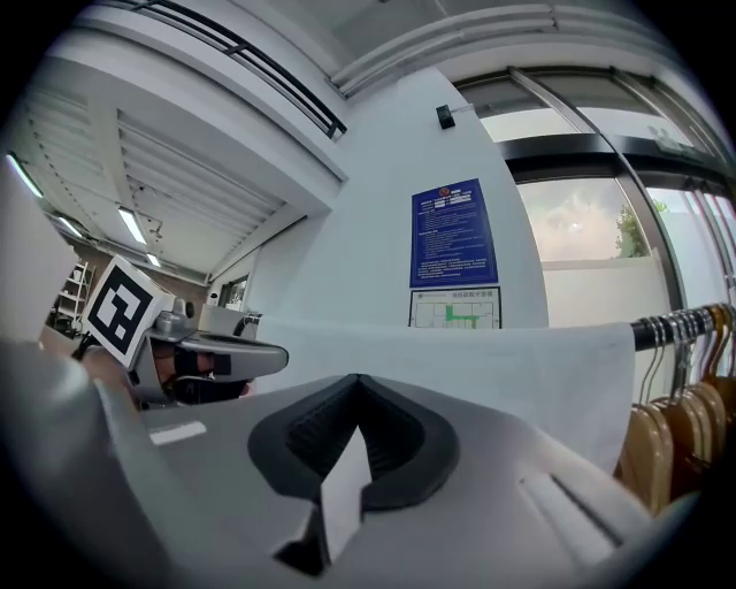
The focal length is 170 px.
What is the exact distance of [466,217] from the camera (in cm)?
56.9

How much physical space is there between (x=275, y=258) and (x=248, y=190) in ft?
2.293

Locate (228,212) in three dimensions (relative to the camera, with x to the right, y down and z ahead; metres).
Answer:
(-1.585, -0.905, 1.591)

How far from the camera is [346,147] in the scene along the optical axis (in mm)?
1386

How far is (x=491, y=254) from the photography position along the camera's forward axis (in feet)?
1.609

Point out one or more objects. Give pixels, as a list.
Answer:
- cloth [519,374]
- rail [643,335]

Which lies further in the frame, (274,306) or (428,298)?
(274,306)

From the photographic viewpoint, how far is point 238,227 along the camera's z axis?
1890 millimetres

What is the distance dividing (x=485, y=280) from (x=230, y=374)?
2.053 feet

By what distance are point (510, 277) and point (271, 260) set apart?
177.1 centimetres

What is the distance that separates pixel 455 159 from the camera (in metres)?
0.652

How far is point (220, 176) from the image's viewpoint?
110.0cm

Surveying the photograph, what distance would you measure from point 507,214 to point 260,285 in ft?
6.251

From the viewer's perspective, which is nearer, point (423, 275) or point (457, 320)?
point (457, 320)

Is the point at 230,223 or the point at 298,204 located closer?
the point at 298,204

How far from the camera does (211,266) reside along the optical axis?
3.479 m

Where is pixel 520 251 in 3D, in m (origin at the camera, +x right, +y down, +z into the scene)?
(0.489, -0.126, 0.438)

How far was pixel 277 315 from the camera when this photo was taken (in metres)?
1.209
